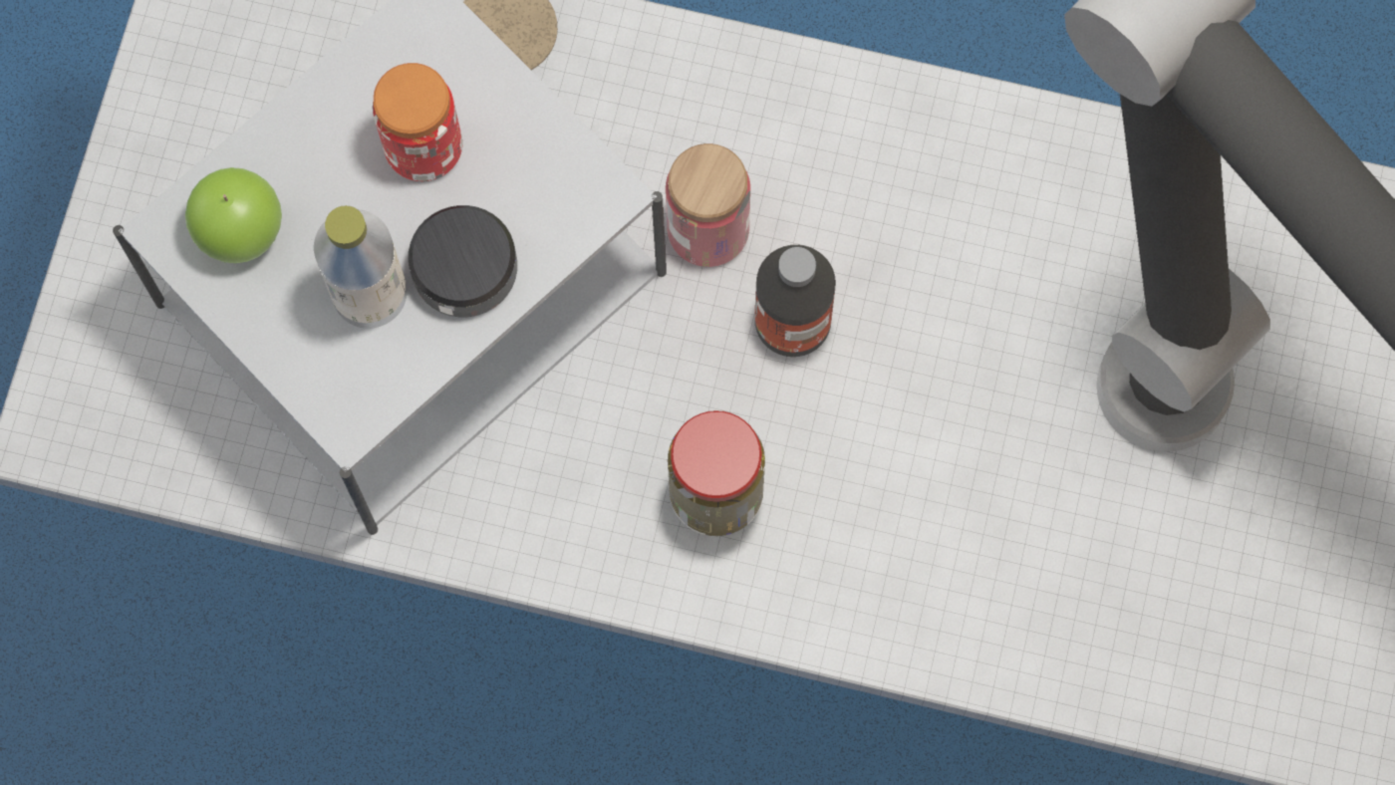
Find the distance between the bottle near (x=360, y=267) and the camera. I need it in meters. Answer in JSON.

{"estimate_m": 2.24}

Depth of the jar near (x=715, y=473) from the viewer? I need it in meters. Answer in JSON.

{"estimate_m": 2.39}

Give me the range from the camera to the point at (x=713, y=450). I need it in meters. Answer in JSON.

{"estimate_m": 2.40}

the depth at the point at (x=32, y=548)? I need it in meters. Answer in JSON.

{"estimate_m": 3.34}

Along the viewing direction, how far away is the point at (x=541, y=368)? I need it in meters. Answer in JSON.

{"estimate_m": 2.54}

